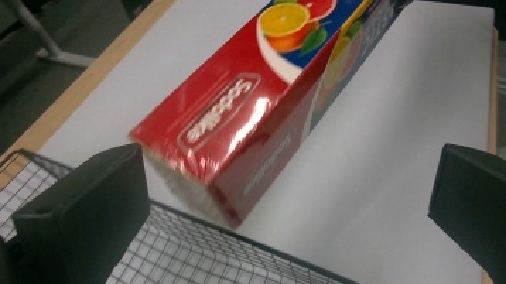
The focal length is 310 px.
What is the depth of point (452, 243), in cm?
26.9
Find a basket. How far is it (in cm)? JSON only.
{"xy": [198, 281], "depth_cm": 27.7}
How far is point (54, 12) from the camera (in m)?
1.945
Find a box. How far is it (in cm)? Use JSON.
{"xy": [224, 133], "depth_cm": 13.1}
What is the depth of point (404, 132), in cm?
33.9
